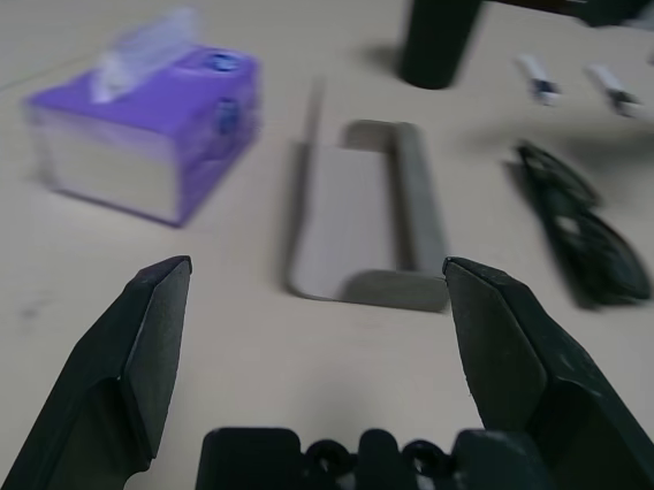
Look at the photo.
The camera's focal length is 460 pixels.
Question: check: width of the tissue wad located at 149,152 < 5 cm? (yes/no)
Answer: no

Question: Compute the real length of the tissue wad located at 149,152.
Answer: approximately 15.7 cm

Question: Tell me how far into the scene the tissue wad located at 149,152 sits, measured from the camera.
Answer: approximately 25.0 cm

Question: Taking depth into account, what's the distance between the white pen located at 545,91 and the tissue wad located at 149,152?
Answer: approximately 40.9 cm

